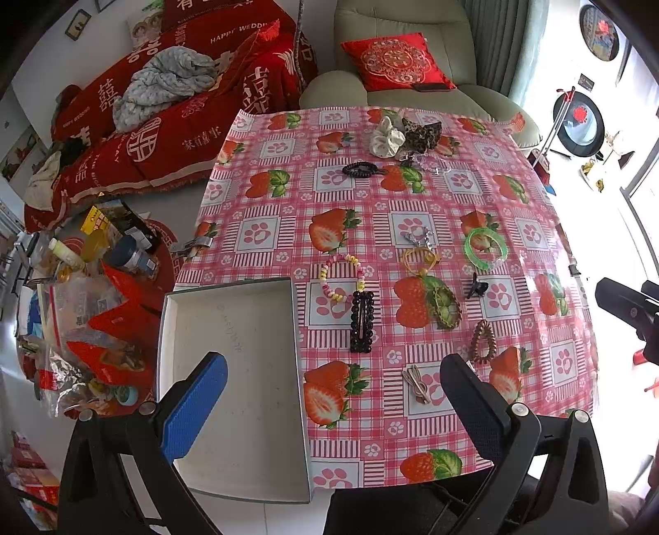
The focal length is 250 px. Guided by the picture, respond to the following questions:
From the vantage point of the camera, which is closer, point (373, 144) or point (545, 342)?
point (545, 342)

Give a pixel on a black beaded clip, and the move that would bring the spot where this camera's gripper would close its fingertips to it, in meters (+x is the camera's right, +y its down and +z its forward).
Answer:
(361, 321), offset (0.038, 0.016, 0.189)

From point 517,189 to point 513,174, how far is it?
0.05m

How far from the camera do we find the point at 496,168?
1.465 ft

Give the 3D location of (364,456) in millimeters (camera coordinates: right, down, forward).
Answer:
(39, 216, 259)

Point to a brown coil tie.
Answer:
(483, 342)

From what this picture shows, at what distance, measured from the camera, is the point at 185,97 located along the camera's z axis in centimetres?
94.2

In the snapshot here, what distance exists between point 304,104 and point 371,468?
1.00 meters

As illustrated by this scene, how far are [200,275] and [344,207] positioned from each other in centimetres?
26.8

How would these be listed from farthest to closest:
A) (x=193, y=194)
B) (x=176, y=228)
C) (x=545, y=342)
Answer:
1. (x=193, y=194)
2. (x=176, y=228)
3. (x=545, y=342)

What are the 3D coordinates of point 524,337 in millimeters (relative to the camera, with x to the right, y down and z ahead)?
(290, 85, 297)

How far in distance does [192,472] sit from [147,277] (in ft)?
1.79

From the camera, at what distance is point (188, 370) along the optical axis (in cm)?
31.1

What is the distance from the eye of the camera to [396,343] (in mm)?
316

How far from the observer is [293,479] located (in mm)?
243

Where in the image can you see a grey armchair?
(405, 19)

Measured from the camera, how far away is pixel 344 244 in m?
0.38

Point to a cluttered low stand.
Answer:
[95, 296]

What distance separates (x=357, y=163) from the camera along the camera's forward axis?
44.5cm

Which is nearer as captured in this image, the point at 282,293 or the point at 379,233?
the point at 282,293

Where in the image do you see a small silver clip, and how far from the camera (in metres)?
(417, 384), 0.289 metres

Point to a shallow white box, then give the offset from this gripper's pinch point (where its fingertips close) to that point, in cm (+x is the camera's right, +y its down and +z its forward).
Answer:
[235,371], offset (-13.0, 8.5, 17.8)

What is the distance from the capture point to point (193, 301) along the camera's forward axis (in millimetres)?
352
